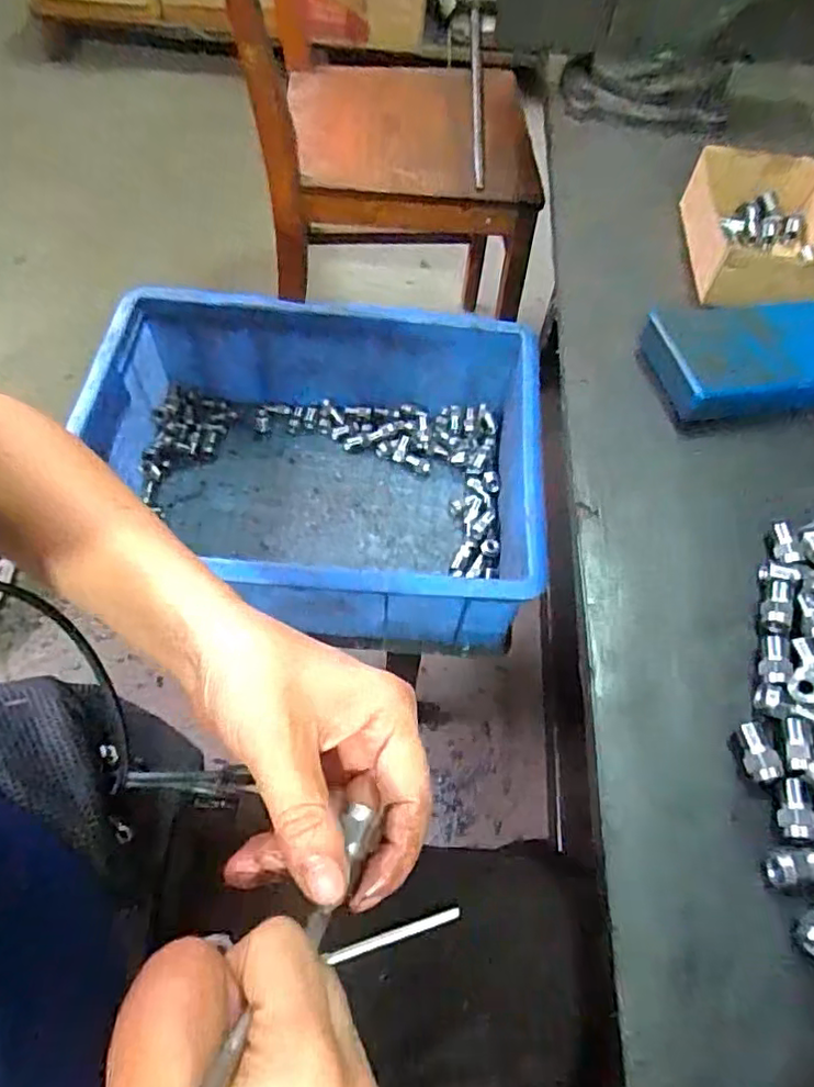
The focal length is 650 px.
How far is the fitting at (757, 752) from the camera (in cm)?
33.6
